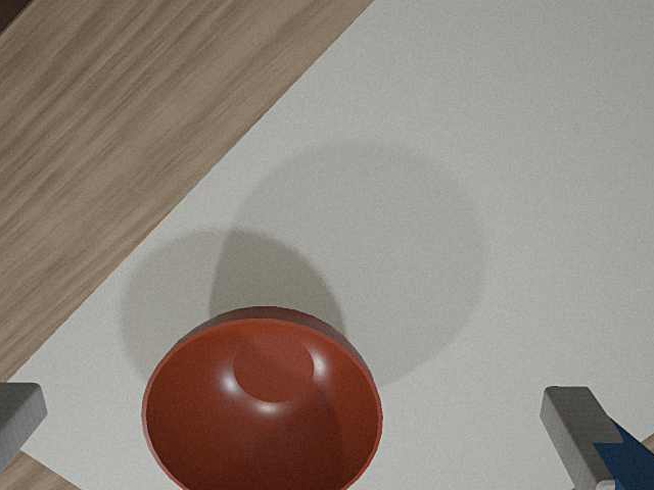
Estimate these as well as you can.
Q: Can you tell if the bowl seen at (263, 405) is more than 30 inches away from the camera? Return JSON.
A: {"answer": false}
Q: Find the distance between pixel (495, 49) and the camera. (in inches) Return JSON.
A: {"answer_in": 13}
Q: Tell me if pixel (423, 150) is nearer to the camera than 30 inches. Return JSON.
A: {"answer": true}
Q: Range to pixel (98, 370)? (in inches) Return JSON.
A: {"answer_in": 16}
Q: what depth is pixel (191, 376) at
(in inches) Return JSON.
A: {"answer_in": 15}
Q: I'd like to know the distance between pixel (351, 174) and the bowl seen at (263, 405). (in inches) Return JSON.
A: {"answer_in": 8}
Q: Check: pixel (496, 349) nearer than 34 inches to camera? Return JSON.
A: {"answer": true}
